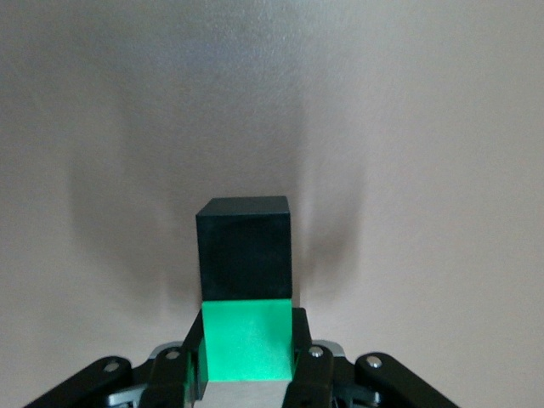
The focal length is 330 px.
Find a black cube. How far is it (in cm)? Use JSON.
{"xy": [244, 231], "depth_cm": 12.3}
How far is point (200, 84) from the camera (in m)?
0.149
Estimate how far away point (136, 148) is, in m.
0.150
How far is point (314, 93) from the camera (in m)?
0.153
